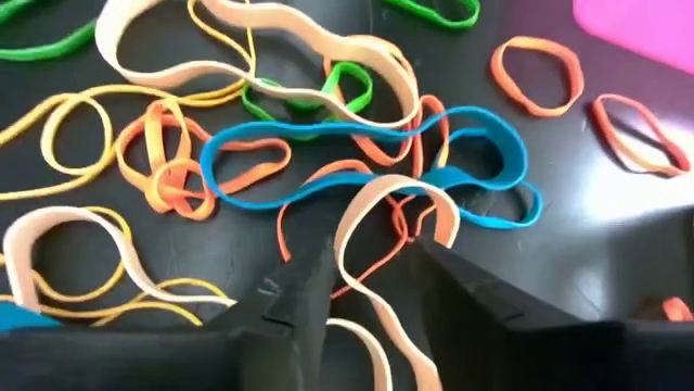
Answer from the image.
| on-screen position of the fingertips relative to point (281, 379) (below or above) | above |
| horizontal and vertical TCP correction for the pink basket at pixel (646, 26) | 18 cm to the right, 8 cm up |
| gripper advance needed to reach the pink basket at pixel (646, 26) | 15 cm |
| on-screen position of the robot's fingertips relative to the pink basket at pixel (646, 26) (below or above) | below |
